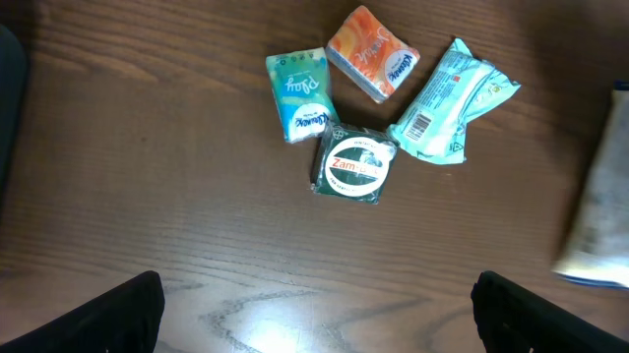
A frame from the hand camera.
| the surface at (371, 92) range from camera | 30.1cm |
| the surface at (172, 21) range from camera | 29.4cm |
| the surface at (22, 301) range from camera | 27.8cm |
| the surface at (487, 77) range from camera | 28.9cm |
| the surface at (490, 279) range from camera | 8.5cm |
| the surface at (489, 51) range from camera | 33.2cm |
